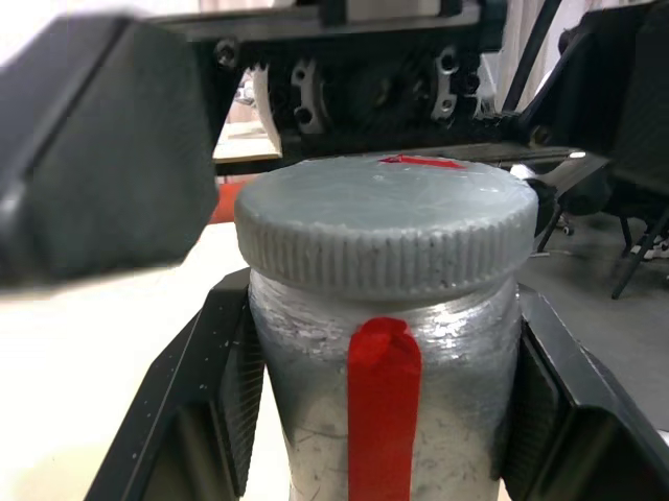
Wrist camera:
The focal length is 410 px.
Range to the spot at 493,375? Answer in a sentence. The depth of the spot at 493,375 is 6.3 centimeters.
In this photo, does the jar near 383,419 lie less than 4 centimeters from the point the shot was taken from? (yes/no) no
Which is further off, the spot at 249,50 or the spot at 371,412? Answer in a sentence. Looking at the spot at 249,50 and the spot at 371,412, the one further back is the spot at 249,50.
In terms of depth, which comes first from the camera: the spot at 140,51 or the spot at 435,70? Answer in a sentence. Between the spot at 140,51 and the spot at 435,70, the one more in the foreground is the spot at 140,51.
I'd like to know the distance between the spot at 435,70 and the spot at 249,50. Answer in a sentence. As the crow flies, the spot at 435,70 to the spot at 249,50 is 4.6 centimeters.
